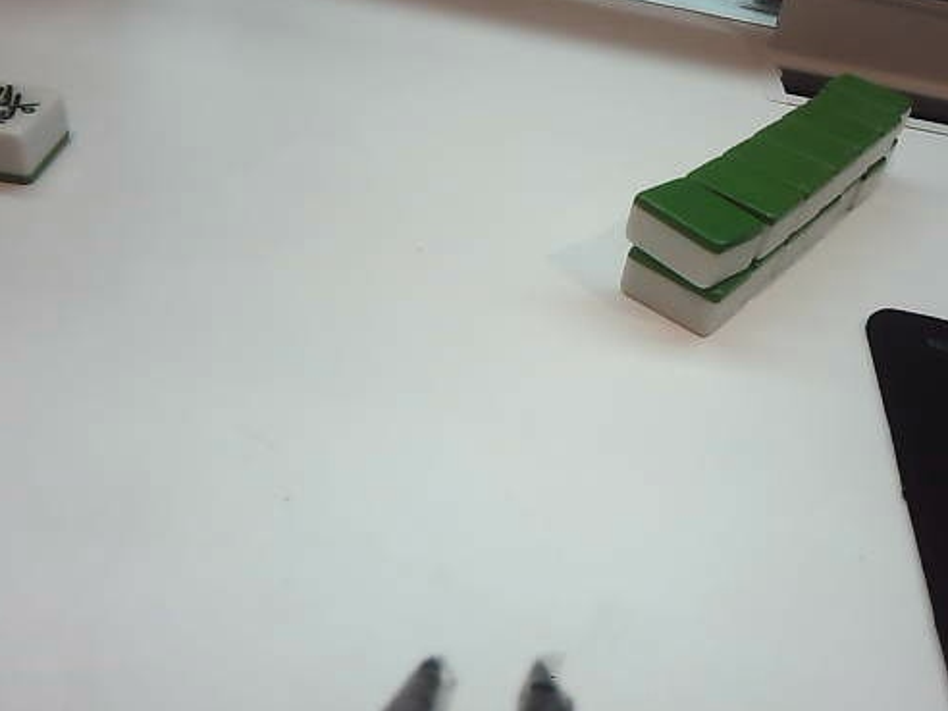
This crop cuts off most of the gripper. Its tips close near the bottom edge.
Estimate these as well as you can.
The image puts the face-up mahjong tile at 4,130 at a depth of 34.0 centimeters.
To be in line with the face-up mahjong tile at 4,130, the fingertips should slide 21.1 centimeters left.
